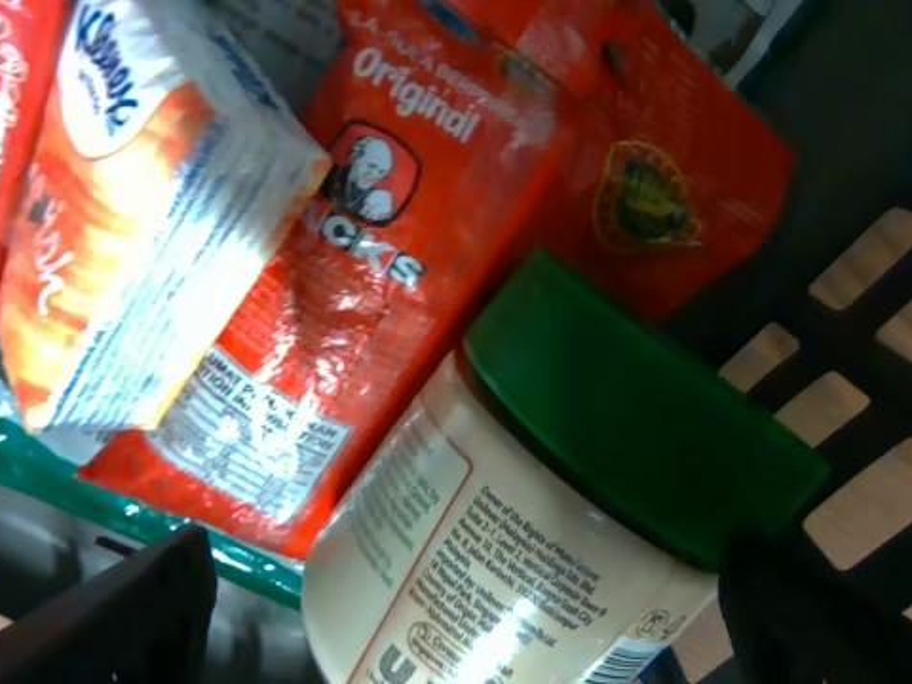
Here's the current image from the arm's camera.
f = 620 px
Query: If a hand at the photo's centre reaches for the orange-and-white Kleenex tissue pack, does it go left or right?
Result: left
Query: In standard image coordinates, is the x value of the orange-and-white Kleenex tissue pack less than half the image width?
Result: yes
